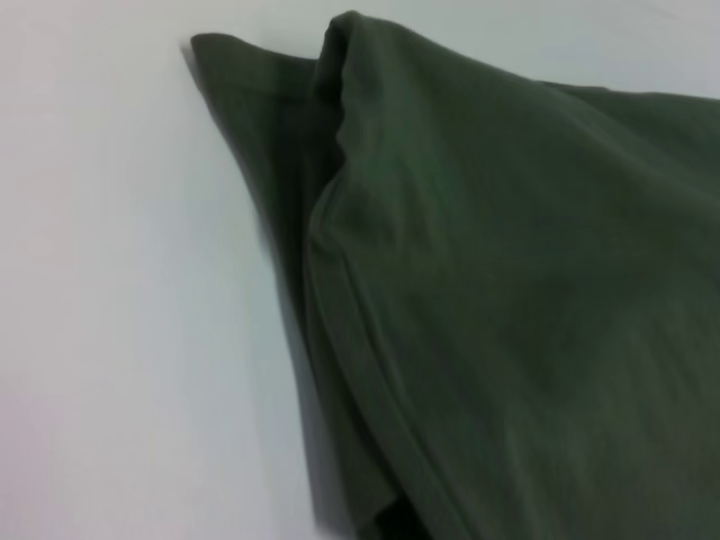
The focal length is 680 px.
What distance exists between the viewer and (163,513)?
0.167m

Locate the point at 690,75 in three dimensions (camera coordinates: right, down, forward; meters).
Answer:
(0.226, -0.133, 0.462)

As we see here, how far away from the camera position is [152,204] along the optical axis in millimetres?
205

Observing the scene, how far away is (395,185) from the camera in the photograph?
236 millimetres

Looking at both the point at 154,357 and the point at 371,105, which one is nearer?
the point at 154,357

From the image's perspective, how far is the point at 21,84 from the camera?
0.201m

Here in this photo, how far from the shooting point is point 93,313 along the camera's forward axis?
0.181 m

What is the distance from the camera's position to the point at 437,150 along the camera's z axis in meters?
0.256

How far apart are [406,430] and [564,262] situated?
0.338ft

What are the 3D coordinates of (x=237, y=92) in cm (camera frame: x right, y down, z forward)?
(-4.0, -6.3, 23.9)

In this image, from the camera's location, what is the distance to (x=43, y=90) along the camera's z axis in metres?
0.204

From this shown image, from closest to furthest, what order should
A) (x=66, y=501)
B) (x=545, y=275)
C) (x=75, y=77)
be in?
(x=66, y=501) → (x=75, y=77) → (x=545, y=275)

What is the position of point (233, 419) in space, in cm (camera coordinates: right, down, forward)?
(-3.2, 3.9, 18.7)

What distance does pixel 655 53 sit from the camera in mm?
449

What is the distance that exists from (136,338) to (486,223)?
135mm

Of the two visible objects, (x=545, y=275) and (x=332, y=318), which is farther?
(x=545, y=275)

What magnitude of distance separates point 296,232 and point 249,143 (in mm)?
35

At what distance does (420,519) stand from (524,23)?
283 mm

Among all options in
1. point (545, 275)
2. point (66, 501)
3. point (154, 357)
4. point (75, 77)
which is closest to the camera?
point (66, 501)

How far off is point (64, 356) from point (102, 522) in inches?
1.64

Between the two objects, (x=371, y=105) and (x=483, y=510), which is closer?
(x=483, y=510)

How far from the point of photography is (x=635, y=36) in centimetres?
44.4

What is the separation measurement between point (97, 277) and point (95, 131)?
0.049 m
